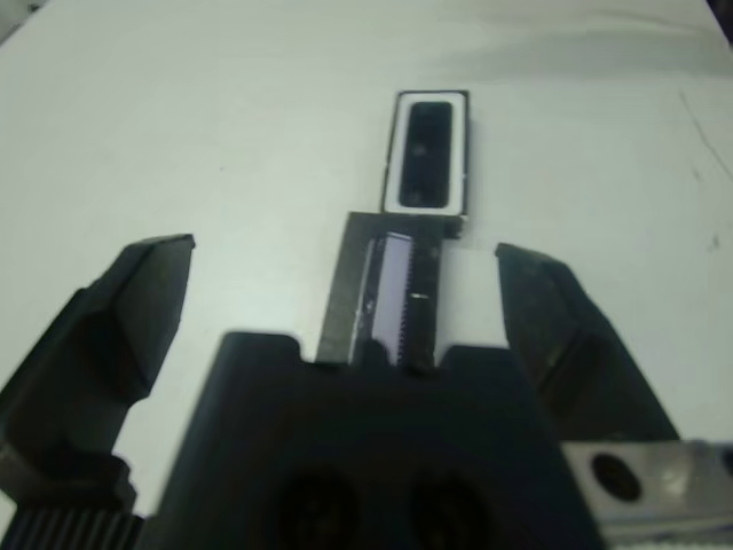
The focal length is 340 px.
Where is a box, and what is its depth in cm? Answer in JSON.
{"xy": [400, 155], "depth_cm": 21.4}
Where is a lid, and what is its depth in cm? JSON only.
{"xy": [389, 300], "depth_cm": 16.5}
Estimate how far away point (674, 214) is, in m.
0.19
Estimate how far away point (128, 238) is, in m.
0.24
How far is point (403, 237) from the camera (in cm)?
18.1
